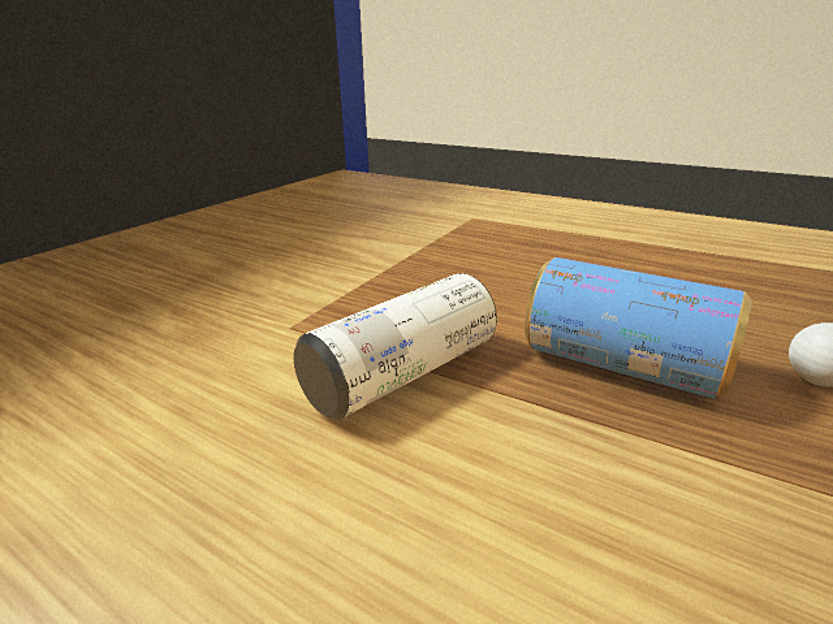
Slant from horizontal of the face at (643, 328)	66 deg
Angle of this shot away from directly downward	63 deg
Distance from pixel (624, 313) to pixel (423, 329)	12.0 centimetres
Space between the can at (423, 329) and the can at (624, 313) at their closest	2.0 centimetres
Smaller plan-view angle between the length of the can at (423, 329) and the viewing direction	48 deg
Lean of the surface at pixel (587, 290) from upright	51 deg
